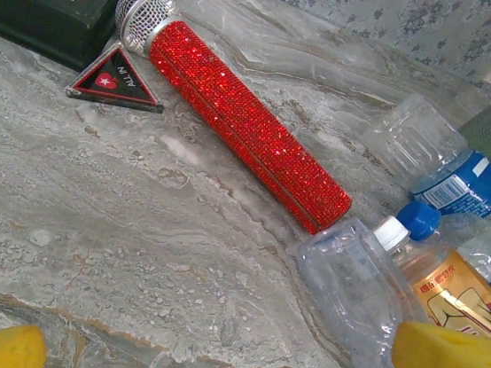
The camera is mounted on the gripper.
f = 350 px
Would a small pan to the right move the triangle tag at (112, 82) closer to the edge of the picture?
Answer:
Yes
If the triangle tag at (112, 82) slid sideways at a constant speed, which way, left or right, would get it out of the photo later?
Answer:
Right
